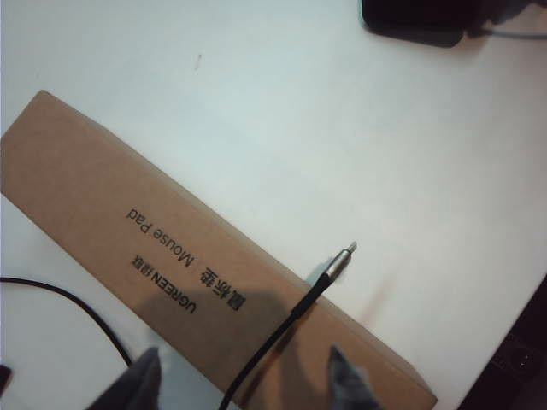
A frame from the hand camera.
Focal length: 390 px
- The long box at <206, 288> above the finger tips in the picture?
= yes
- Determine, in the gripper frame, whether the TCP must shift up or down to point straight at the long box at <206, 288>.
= down
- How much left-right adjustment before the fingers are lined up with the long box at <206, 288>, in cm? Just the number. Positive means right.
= -3.2
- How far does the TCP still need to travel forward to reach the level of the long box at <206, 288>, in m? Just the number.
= 0.099
